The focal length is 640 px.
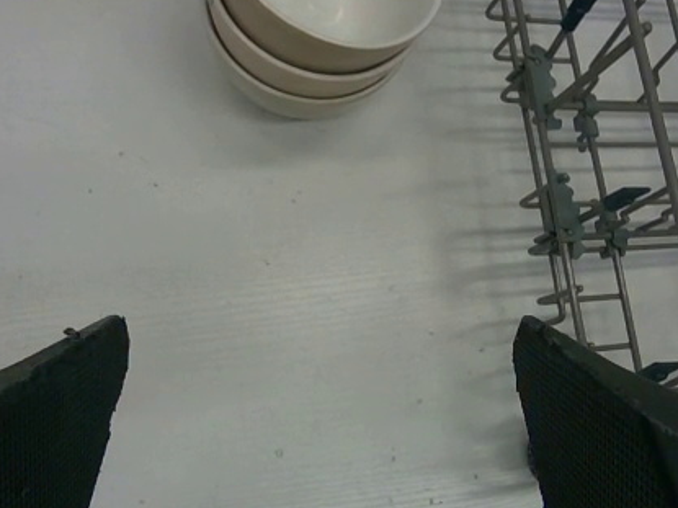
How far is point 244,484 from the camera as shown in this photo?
0.34 meters

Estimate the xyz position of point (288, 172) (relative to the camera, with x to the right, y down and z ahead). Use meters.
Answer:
(-0.030, -0.049, 0.383)

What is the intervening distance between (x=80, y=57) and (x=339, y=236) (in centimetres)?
18.3

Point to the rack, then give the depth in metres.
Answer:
(667, 152), 0.253 metres

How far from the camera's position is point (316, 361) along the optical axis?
361 millimetres

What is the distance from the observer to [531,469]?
0.37 metres

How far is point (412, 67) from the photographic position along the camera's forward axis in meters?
0.42

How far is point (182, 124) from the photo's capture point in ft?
1.23

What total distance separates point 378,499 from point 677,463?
0.30 m

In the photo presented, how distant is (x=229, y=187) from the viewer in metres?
0.37

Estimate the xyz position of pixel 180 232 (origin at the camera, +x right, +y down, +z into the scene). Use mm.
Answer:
(-89, -12, 360)

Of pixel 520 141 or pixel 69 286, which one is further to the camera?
pixel 520 141

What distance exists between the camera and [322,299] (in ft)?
1.21

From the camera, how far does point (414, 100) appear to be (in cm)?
41.4

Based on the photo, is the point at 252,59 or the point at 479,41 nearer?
the point at 252,59

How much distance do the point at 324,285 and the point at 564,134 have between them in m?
0.20

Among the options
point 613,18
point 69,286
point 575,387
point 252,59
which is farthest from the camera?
point 613,18

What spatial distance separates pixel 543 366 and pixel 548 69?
0.872 ft
